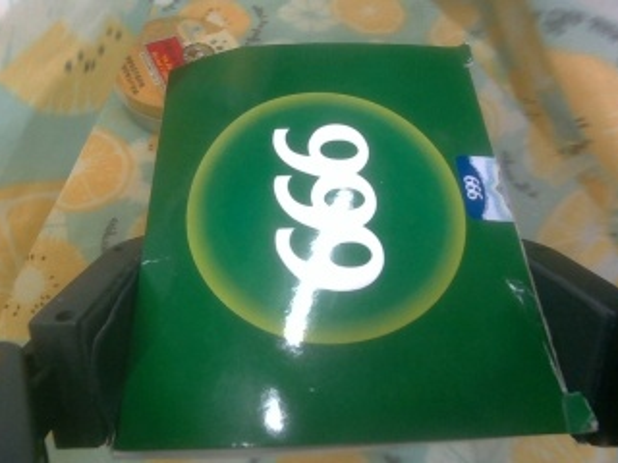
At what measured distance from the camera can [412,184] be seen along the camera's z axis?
78 millimetres

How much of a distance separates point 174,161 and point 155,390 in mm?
41

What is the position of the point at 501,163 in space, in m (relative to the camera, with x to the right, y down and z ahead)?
(0.107, -0.038, 0.239)

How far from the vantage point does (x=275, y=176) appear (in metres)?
0.077

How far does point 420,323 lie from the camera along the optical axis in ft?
0.230

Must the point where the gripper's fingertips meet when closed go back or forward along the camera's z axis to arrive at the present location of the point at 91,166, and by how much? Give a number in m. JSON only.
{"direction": "forward", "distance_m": 0.089}

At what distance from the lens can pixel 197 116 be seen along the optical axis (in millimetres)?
82

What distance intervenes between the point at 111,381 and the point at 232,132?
4.8 cm

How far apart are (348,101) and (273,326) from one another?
46 millimetres

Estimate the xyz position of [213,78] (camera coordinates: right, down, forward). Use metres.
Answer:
(-0.020, -0.032, 0.086)

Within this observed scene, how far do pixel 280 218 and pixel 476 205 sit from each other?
0.117 ft

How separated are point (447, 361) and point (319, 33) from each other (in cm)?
25.2

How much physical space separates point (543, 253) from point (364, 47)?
0.182 ft

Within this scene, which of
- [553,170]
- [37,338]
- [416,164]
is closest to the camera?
[37,338]

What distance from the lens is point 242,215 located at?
0.245ft

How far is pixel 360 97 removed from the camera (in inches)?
3.33

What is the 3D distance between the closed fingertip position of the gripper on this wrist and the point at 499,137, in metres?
0.181

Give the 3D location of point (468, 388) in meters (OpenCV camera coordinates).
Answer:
(0.025, 0.025, 0.067)

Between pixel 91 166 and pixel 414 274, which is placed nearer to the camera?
pixel 414 274

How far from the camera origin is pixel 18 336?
15.9 cm

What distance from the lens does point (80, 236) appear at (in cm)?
18.5

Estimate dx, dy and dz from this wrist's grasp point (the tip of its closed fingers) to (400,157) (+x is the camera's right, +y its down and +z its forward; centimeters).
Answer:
(1.4, -2.2, -3.4)

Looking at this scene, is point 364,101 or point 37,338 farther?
point 364,101

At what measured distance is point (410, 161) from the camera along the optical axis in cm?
8.0

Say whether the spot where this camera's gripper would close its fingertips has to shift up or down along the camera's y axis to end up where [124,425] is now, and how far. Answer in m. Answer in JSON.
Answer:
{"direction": "down", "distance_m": 0.023}

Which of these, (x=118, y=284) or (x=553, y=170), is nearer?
(x=118, y=284)

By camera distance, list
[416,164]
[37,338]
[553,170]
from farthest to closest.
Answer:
[553,170] > [416,164] > [37,338]
